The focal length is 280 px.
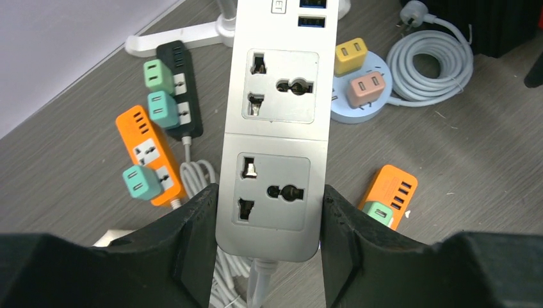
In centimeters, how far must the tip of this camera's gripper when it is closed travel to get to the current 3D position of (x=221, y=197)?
3.1

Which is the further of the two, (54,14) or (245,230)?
(54,14)

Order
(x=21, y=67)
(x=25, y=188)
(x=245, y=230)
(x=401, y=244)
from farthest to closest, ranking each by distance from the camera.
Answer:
(x=25, y=188)
(x=21, y=67)
(x=245, y=230)
(x=401, y=244)

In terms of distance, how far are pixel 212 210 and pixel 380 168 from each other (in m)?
0.33

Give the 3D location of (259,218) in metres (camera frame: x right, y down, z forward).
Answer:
(-0.005, 0.028, 0.123)

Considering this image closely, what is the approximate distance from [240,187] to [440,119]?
38.5 cm

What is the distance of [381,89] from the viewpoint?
1.141 ft

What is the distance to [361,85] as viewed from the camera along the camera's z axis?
34.9cm

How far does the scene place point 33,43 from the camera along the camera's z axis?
0.41 metres

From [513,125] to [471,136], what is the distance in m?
0.06

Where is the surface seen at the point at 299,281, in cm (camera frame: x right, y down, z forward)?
(3.9, 17.2, 37.8)

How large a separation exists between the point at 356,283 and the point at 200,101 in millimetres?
419

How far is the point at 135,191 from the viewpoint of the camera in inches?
13.85

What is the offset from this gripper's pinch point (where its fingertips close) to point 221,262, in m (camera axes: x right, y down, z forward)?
(-0.064, 0.125, 0.219)

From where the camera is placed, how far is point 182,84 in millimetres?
427

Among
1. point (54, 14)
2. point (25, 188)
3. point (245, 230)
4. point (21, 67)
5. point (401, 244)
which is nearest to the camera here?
point (401, 244)

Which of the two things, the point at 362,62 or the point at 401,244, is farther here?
the point at 362,62

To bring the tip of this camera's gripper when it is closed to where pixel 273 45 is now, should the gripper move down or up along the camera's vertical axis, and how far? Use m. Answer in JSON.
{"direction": "up", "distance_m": 0.069}

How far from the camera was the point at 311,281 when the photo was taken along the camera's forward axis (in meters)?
0.38

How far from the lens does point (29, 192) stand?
0.45 meters

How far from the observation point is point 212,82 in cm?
45.5

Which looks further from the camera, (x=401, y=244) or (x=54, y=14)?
(x=54, y=14)

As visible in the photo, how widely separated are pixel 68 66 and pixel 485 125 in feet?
2.19

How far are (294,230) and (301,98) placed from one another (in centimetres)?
5.9

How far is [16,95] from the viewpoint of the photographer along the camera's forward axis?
0.45 meters

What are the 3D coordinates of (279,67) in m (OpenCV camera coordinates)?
(0.004, -0.041, 0.127)

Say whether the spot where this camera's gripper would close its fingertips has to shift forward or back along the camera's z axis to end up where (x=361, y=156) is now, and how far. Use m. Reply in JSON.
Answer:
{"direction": "forward", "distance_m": 0.253}
